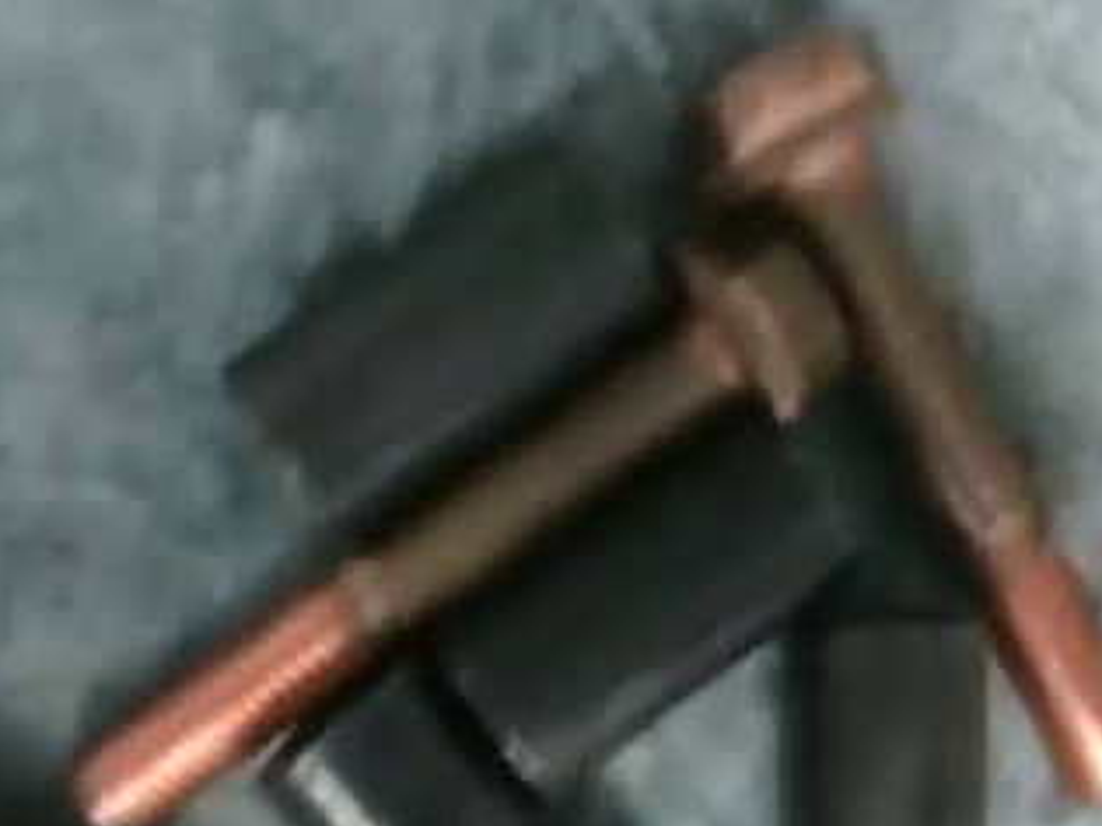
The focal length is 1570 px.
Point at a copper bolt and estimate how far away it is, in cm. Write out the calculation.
Pixel: (795, 113)
Edge pixels: (770, 49), (1068, 786)
Size in the image = √((1068 - 770)² + (786 - 49)²) = 795 px
Physical size ≈ 7.0 cm
Distance from the camera = focal length · physical size / size in the image = 1570 · 7.0 / 795 = 13.8 cm
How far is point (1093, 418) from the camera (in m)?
0.146
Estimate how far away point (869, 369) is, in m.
0.138
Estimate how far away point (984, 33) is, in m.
0.142
